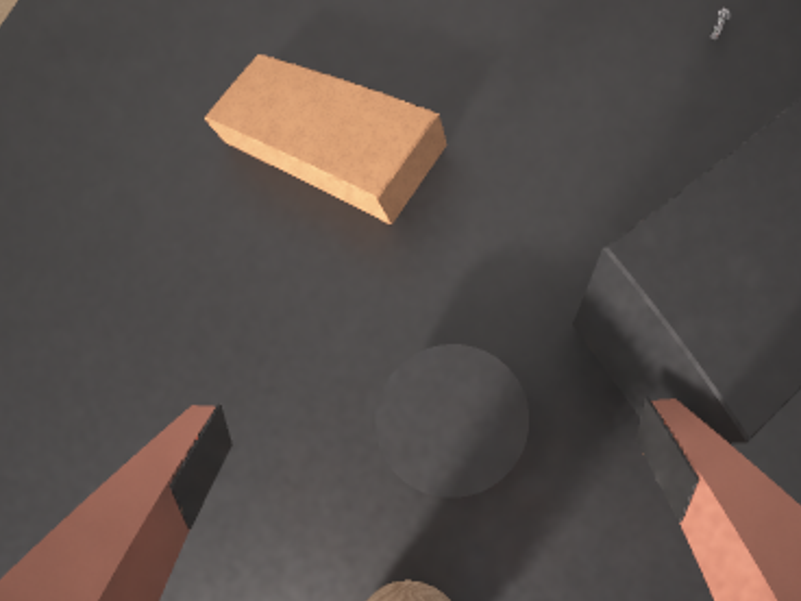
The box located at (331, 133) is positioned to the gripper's left.
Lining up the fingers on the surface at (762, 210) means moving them 7.9 cm to the right and 5.0 cm up.
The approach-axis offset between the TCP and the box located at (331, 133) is 10.8 cm.
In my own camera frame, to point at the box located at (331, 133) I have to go up.
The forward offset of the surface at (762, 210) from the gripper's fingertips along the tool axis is 1.1 cm.
